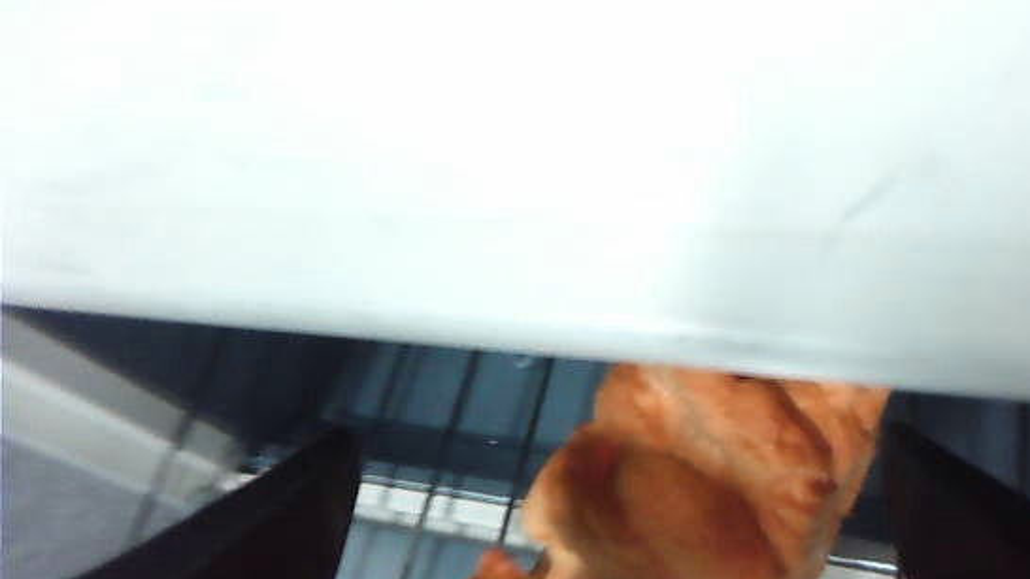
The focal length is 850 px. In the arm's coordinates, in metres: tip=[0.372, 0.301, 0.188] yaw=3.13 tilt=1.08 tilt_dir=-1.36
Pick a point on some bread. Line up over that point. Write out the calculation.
Bread: at (685, 515)
Going straight down, the gripper lands at: (625, 454)
Gap right in the image ≈ -0.002 m
Gap up in the image ≈ 0.004 m
Image right, in the arm's axes = (cos(yaw), sin(yaw)) = (cos(3.13), sin(3.13)) = (-1.000, 0.012)
Image up, in the arm's axes = (-sin(yaw), cos(yaw)) = (-0.012, -1.000)
Move = gap right * image right + gap up * image up = -0.002 * (-1.000, 0.012) + 0.004 * (-0.012, -1.000) = (0.002, -0.004) m
Goal = tip + move = (0.372, 0.301) + (0.002, -0.004) = (0.374, 0.297) m
Length of the move = sqrt(0.002^2 + (-0.004)^2) = 0.004 m
Lined up before moving (within 0.02 m)? 0.004 < 0.02, so yes
